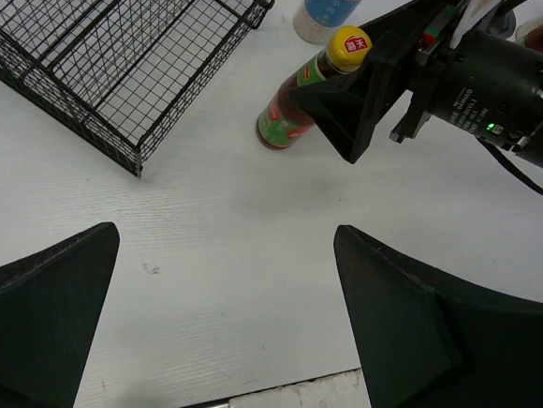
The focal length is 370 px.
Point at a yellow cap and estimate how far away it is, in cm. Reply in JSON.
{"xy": [348, 47], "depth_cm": 26.4}
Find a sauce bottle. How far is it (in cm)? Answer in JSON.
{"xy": [282, 124], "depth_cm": 37.5}
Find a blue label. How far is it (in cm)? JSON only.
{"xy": [330, 9], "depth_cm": 41.6}
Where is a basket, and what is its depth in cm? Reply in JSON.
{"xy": [110, 42], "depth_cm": 41.7}
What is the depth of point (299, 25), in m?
0.469
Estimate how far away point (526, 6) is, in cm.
58.5
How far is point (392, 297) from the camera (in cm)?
9.4
